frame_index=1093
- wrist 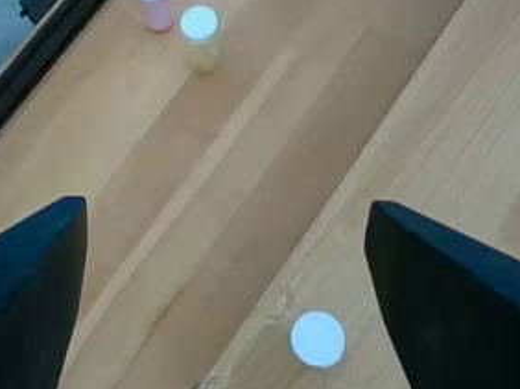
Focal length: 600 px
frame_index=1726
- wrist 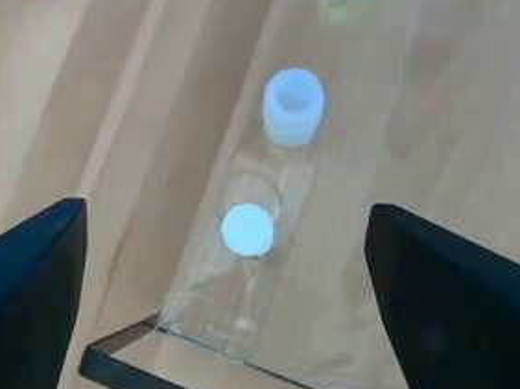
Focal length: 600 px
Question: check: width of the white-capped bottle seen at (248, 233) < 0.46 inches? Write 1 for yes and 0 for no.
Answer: 0

